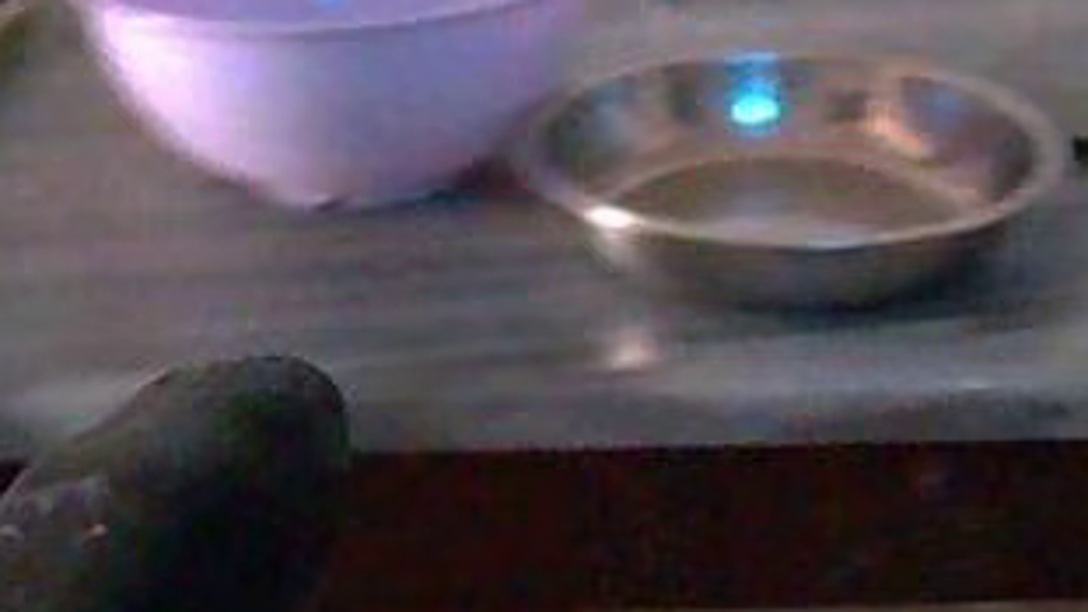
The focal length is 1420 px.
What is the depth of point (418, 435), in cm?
31.2
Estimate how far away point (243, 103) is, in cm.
34.6
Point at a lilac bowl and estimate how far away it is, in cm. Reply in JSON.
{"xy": [327, 50], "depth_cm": 33.1}
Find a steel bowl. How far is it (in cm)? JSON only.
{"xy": [753, 180], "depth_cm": 39.2}
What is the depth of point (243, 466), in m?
0.083
